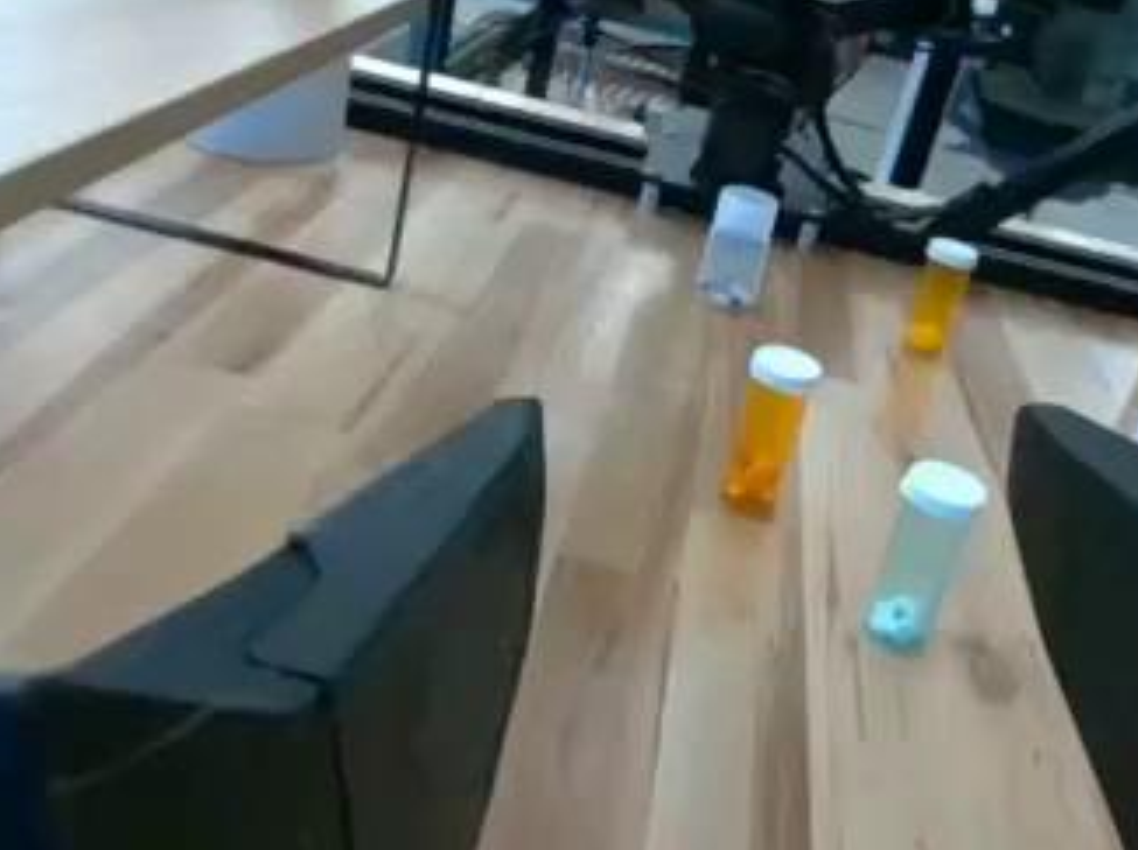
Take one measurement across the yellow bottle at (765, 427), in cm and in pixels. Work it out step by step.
Real size ≈ 6.7 cm
Opposite edges: (739, 508), (792, 348)
Size in pixels = √((792 − 739)² + (508 − 348)²) = 169 px
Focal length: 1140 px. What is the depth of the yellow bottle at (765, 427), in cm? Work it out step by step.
Depth = focal length × real size / size in pixels = 1140 × 6.7 / 169 = 45.2 cm
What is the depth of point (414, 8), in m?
0.475
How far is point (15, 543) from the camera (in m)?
0.336
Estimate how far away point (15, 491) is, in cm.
35.8
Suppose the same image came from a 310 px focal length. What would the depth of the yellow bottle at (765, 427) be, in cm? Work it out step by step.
Depth = focal length × real size / size in pixels = 310 × 6.7 / 169 = 12.3 cm
